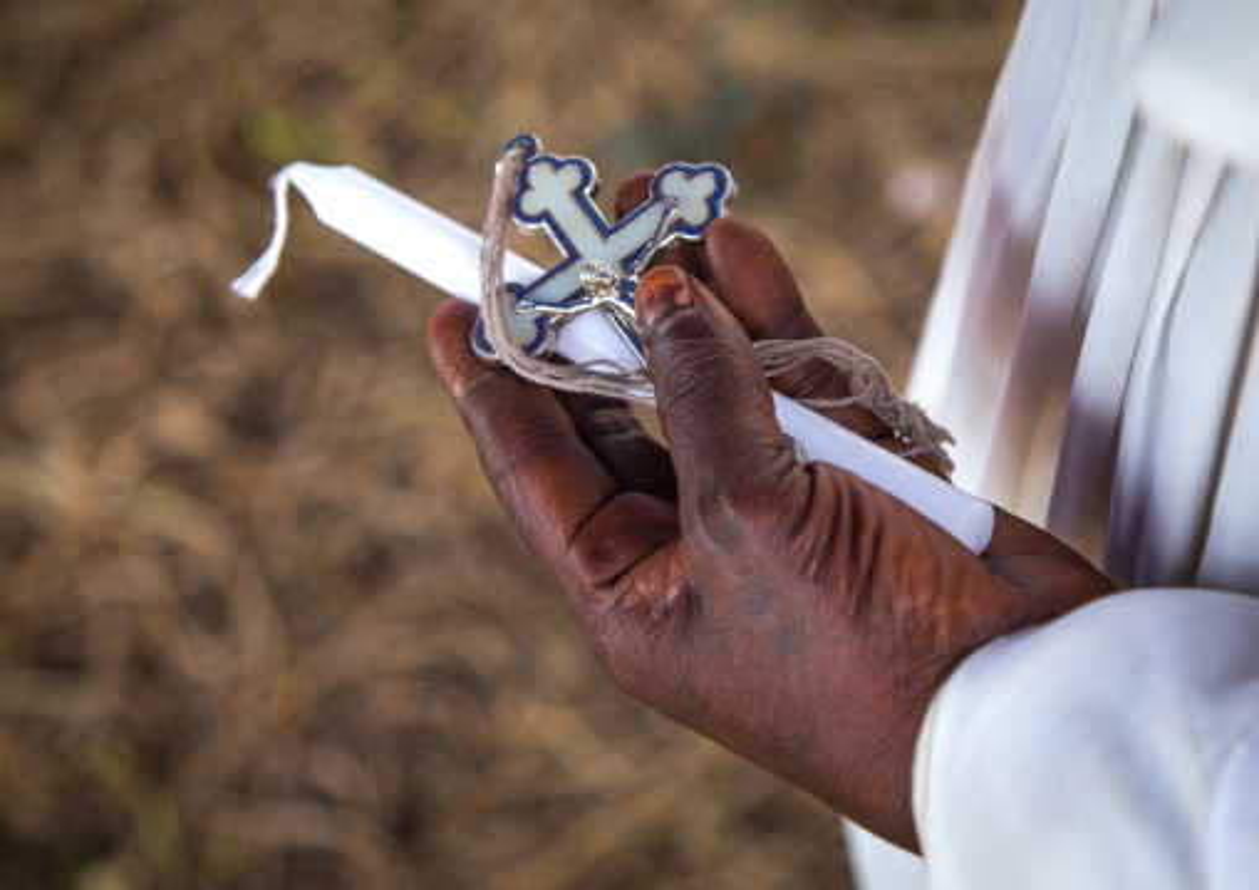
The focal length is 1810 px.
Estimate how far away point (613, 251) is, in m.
0.436
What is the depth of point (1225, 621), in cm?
34.5
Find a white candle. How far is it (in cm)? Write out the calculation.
Pixel: (583, 335)
Endpoints: (278, 179), (992, 521)
Apparent size = sqrt((992 - 278)**2 + (521 - 179)**2) = 792 px
True size ~ 18.6 cm
Distance from the camera = focal length * true size / apparent size = 1810 * 18.6 / 792 = 42.5 cm
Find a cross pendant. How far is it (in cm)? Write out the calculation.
Pixel: (598, 241)
Endpoints: (474, 333), (717, 164)
Apparent size = sqrt((717 - 474)**2 + (333 - 164)**2) = 296 px
True size ~ 7.1 cm
Distance from the camera = focal length * true size / apparent size = 1810 * 7.1 / 296 = 43.4 cm
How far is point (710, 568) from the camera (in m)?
0.379
